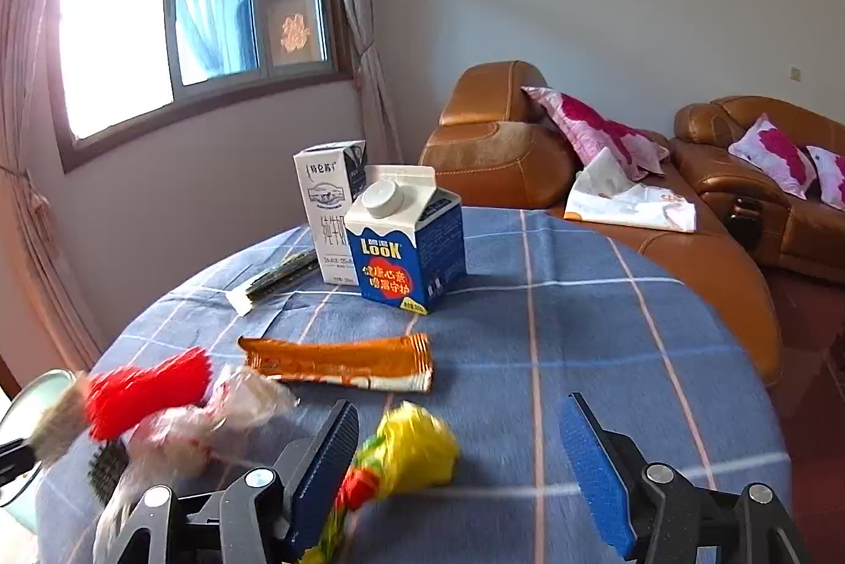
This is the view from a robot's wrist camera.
If someone slid the orange wrapper near 389,365 over to the milk carton near 403,224, would it travel up or down in the frame?
Answer: up
Is the milk carton near 403,224 narrow enough to fit between gripper fingers opened all the way to 20 cm? (Y/N)
Answer: Y.
